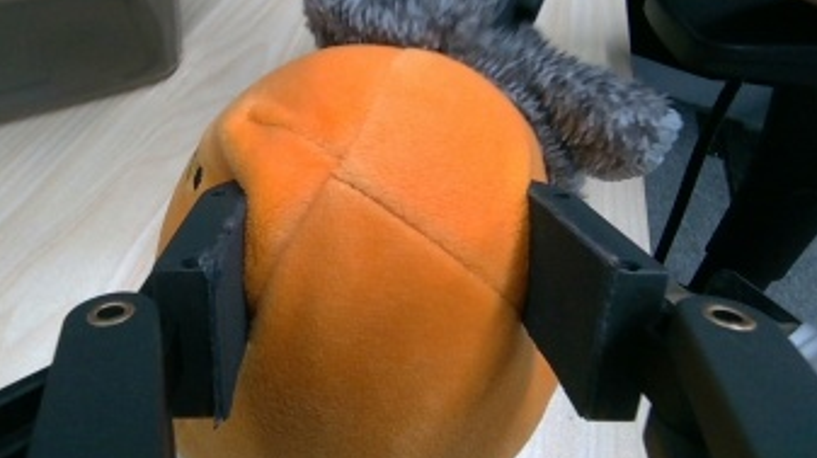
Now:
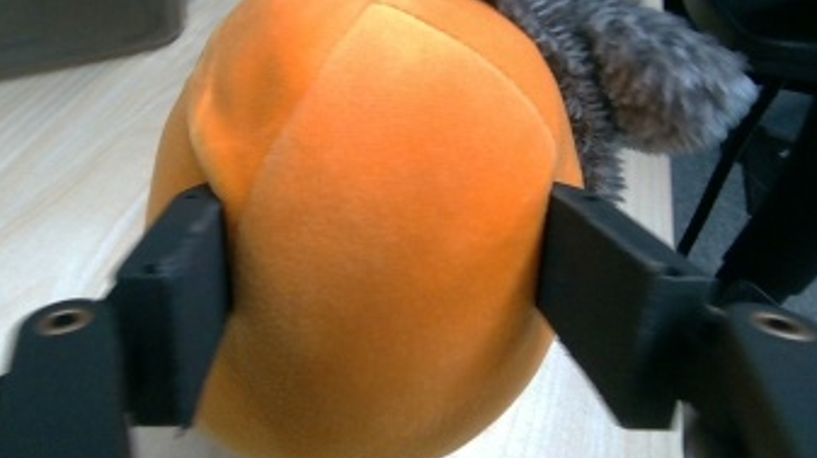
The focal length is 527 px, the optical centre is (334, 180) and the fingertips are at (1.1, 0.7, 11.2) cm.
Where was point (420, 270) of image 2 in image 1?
[419, 266]
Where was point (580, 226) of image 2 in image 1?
[550, 223]
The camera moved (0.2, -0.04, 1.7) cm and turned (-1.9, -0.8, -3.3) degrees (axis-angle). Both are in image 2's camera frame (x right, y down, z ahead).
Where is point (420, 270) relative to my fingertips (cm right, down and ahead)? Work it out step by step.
Match in image 1: (419, 266)
Lens distortion: small
Without the rotation = (419, 266) rotated by (1.9, 0.8, 3.3) degrees = (422, 253)
Shift in y = 253 − 270 = -17 px
Pixels from centre = 253 − 180 = 73 px
Depth = (focal length × move down − pixels from centre × move ahead) / shift = (527 × (-0.04) − 73 × 1.7) / (-17) = (-21.08 − 124.1) / (-17) = -145.18 / (-17) = 8.5 cm
Right of the camera = (x − centre x) × depth / focal length = (420 − 334) × 8.5 / 527 = 1.4 cm
Down from the camera = (y − centre y) × depth / focal length = (270 − 180) × 8.5 / 527 = 1.5 cm
From the fingertips = (right, down, depth) − fingertips = (1.4, 1.5, 8.5) − (1.1, 0.7, 11.2) = (0.3, 0.8, -2.7) cm
Between the fingers? maybe
